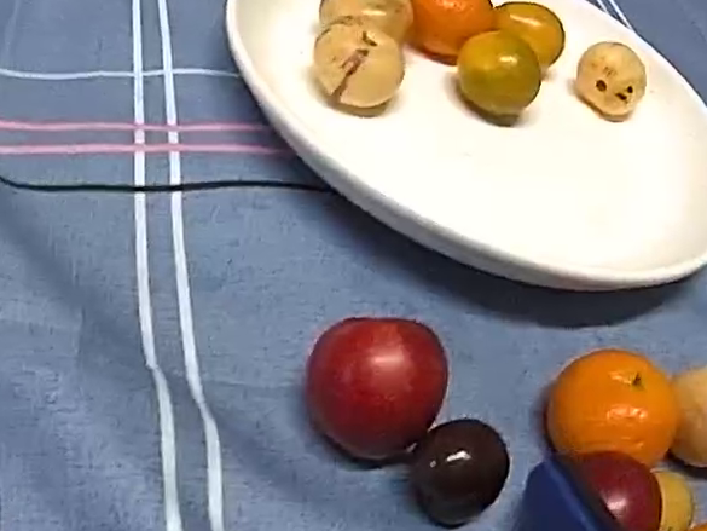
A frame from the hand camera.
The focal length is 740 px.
Is the tangerine at pixel <612, 408>'s pixel column index in the image higher than the dark plum's?
A: yes B: no
A: yes
To slide the tangerine at pixel <612, 408> toward the dark plum, which way do I push it, left or right, from the camera's view?
A: left B: right
A: left
